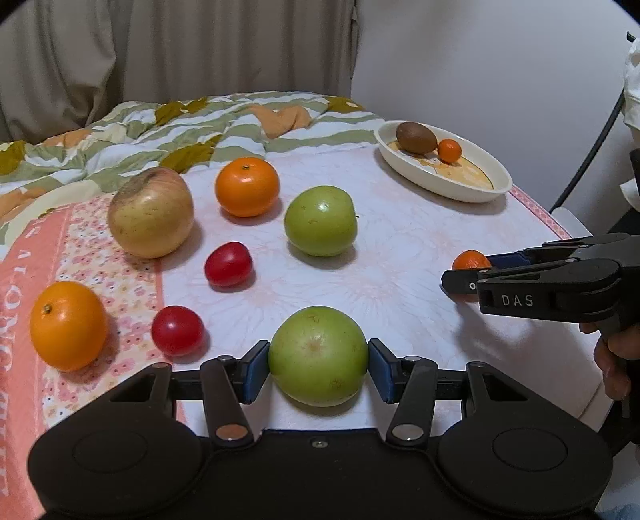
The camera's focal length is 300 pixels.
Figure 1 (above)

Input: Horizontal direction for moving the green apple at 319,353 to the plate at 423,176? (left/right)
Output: right
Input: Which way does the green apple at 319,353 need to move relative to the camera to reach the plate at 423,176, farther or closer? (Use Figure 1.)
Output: farther
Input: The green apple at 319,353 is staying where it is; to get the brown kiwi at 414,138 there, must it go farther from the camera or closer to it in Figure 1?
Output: closer
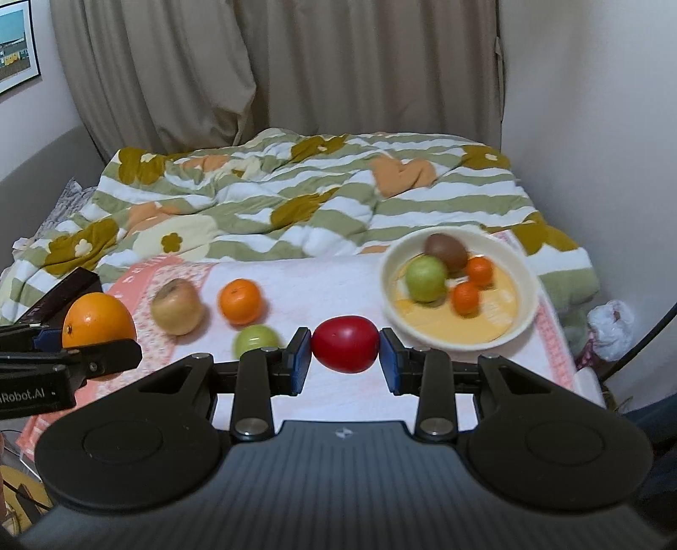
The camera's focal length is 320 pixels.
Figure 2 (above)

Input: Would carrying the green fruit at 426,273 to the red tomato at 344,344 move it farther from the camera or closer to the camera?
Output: closer
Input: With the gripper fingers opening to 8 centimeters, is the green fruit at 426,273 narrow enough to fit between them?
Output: Yes
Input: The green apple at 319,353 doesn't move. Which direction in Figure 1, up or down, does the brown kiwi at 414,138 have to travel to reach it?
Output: down
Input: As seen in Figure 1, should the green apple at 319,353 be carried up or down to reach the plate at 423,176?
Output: up
